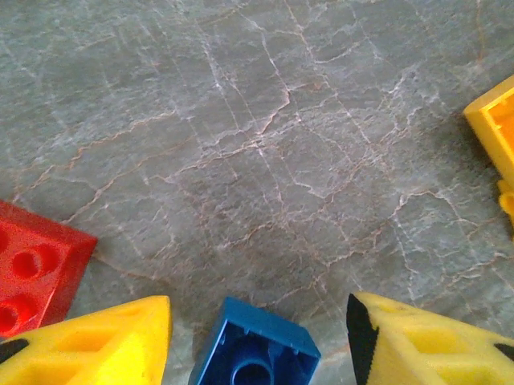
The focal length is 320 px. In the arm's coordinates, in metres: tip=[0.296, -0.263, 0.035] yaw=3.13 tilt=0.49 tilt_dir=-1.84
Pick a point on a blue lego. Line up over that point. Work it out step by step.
Blue lego: at (254, 348)
Spot straight below the gripper: (252, 296)
Offset right in the image ≈ -0.001 m
Offset up in the image ≈ -0.012 m
Image right, in the arm's axes = (cos(yaw), sin(yaw)) = (cos(3.13), sin(3.13)) = (-1.000, 0.012)
Image up, in the arm's axes = (-sin(yaw), cos(yaw)) = (-0.012, -1.000)
Move = offset right * image right + offset up * image up = -0.001 * (-1.000, 0.012) + (-0.012) * (-0.012, -1.000) = (0.001, 0.012) m
New position = tip + move = (0.296, -0.263) + (0.001, 0.012) = (0.297, -0.251) m
Length of the move = sqrt(0.001^2 + 0.012^2) = 0.012 m
Lined up before the move (within 0.02 m)? 0.012 < 0.02, so yes
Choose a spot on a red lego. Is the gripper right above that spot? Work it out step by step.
Red lego: at (45, 254)
Spot straight below the gripper: (252, 296)
Offset right in the image ≈ -0.061 m
Offset up in the image ≈ 0.018 m
Image right, in the arm's axes = (cos(yaw), sin(yaw)) = (cos(3.13), sin(3.13)) = (-1.000, 0.012)
Image up, in the arm's axes = (-sin(yaw), cos(yaw)) = (-0.012, -1.000)
Move = offset right * image right + offset up * image up = -0.061 * (-1.000, 0.012) + 0.018 * (-0.012, -1.000) = (0.061, -0.019) m
New position = tip + move = (0.296, -0.263) + (0.061, -0.019) = (0.357, -0.282) m
Length of the move = sqrt(0.061^2 + (-0.019)^2) = 0.064 m
Lined up (within 0.02 m)? 0.064 >= 0.02, so no
